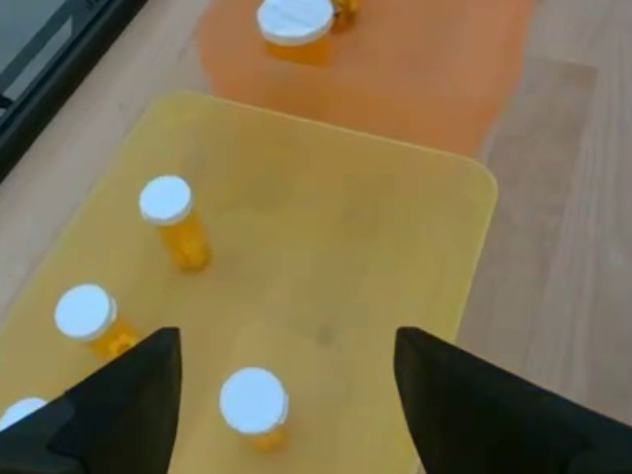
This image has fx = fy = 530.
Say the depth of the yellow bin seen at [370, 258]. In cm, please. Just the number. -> 30.7
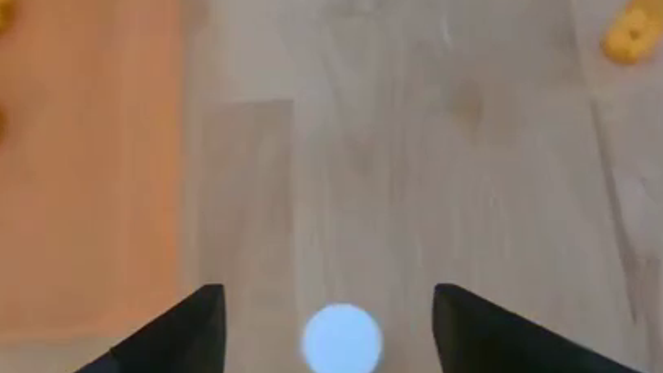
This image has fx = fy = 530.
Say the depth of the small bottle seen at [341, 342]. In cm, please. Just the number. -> 17.2
